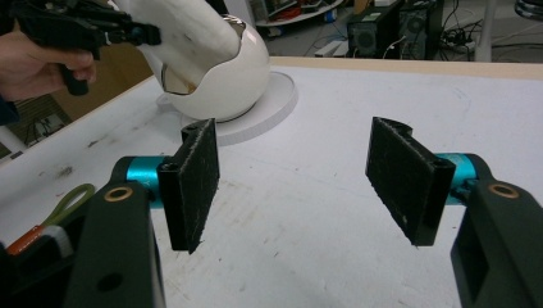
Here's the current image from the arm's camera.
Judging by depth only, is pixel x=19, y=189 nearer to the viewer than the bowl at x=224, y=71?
No
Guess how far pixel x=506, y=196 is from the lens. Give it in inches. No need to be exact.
Roughly 3 in from the viewpoint.
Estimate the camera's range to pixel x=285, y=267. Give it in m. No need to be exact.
Looks like 0.19 m.
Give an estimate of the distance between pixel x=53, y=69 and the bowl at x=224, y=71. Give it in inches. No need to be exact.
9 in
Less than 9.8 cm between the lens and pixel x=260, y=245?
No
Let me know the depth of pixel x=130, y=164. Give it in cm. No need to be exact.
9 cm from the camera.
